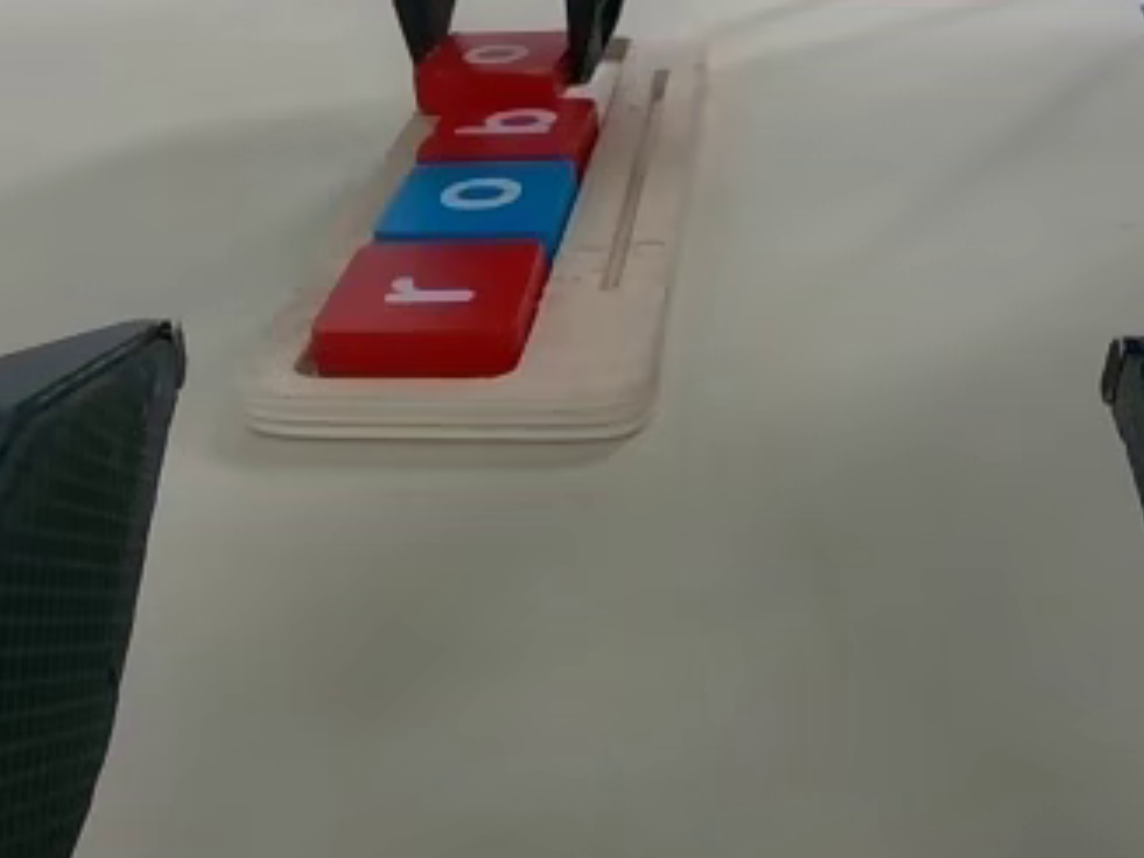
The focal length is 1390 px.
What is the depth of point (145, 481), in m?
0.096
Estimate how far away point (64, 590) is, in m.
0.077
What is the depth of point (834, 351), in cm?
20.4
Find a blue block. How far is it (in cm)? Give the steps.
Pixel: (449, 201)
Endpoints: (396, 194), (571, 209)
Size in the image = √((571 − 396)² + (209 − 194)²) = 176 px
True size ≈ 3.2 cm
Distance = focal length × true size ÷ size in the image = 1390 × 3.2 ÷ 176 = 25.3 cm
